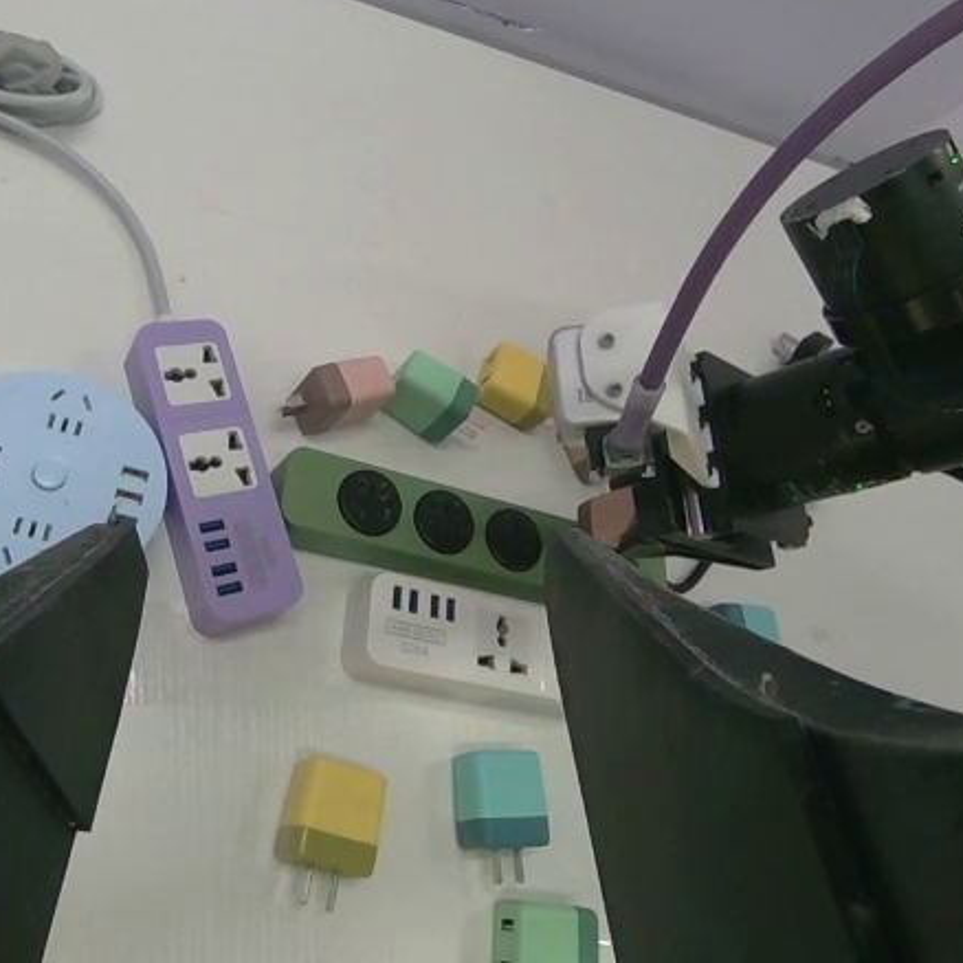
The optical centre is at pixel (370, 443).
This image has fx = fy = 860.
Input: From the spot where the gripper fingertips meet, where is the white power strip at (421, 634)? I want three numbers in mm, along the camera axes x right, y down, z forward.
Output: 30, 80, 285
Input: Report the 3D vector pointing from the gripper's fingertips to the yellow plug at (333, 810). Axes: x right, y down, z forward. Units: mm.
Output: -12, 148, 235
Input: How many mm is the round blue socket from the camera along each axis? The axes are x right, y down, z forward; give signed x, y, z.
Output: -151, 7, 389
